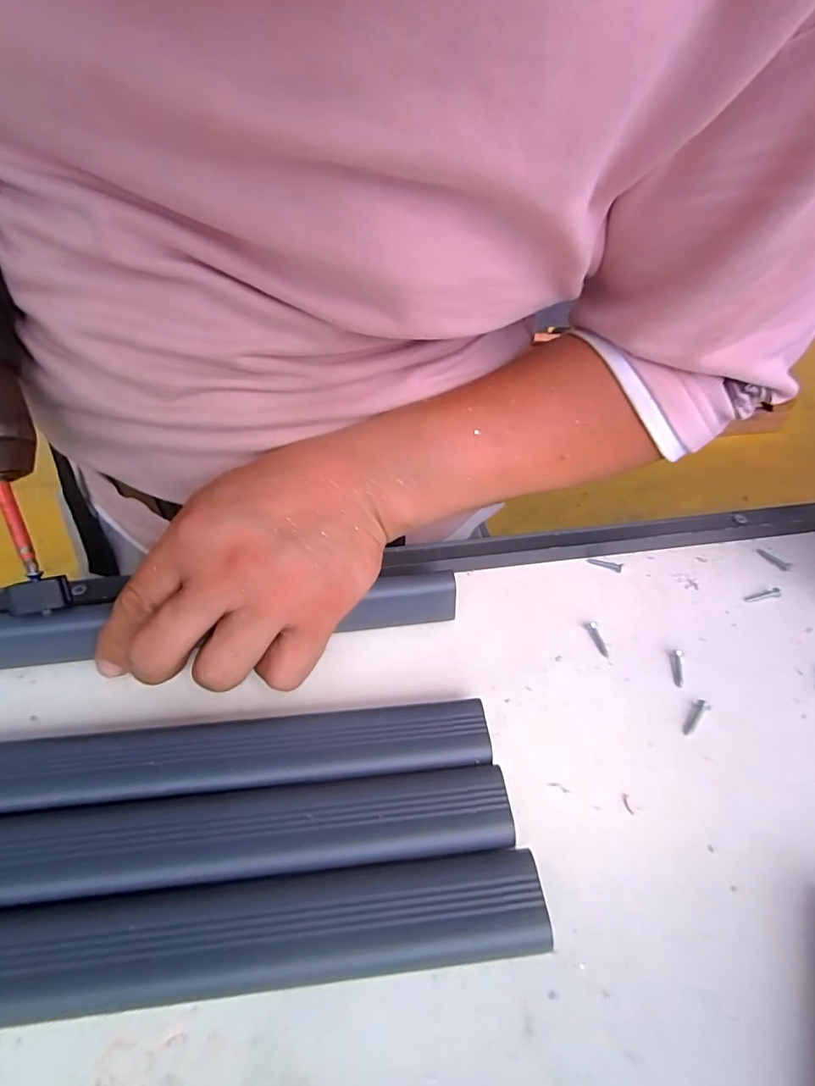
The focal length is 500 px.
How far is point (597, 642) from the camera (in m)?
0.251
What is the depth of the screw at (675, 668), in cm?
24.2
